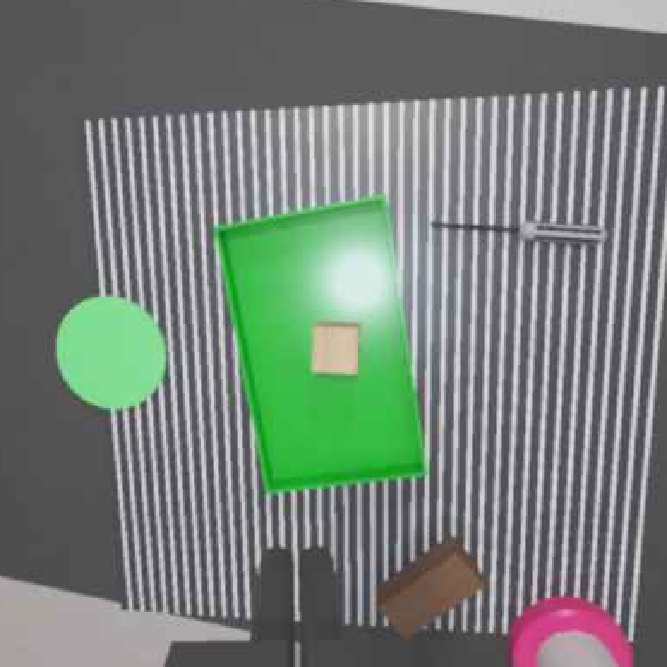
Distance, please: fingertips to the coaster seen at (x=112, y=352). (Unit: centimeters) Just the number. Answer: 36.8
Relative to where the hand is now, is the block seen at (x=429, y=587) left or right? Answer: right
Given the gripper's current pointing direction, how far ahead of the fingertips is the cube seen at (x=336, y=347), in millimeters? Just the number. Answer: 277
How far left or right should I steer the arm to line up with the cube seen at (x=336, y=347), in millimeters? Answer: right 30
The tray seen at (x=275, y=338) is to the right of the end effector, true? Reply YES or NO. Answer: NO
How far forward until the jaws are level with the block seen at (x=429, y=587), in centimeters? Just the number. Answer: 28.0
